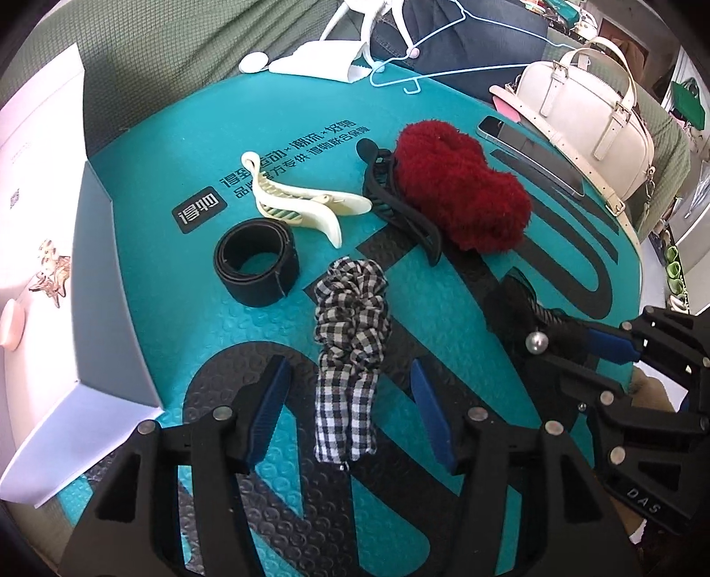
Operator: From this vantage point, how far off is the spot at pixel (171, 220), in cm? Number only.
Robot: 17.1
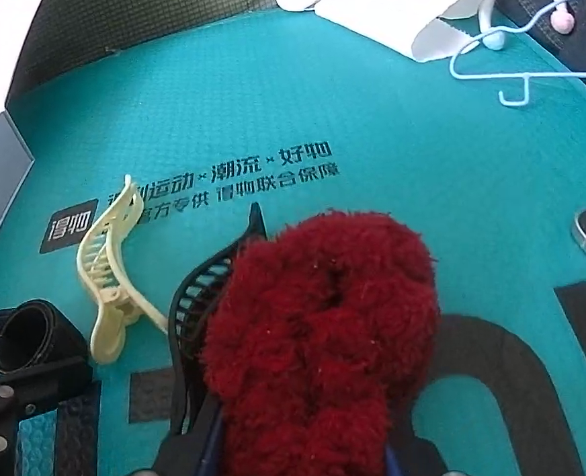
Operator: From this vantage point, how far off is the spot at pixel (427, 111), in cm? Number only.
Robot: 25.1
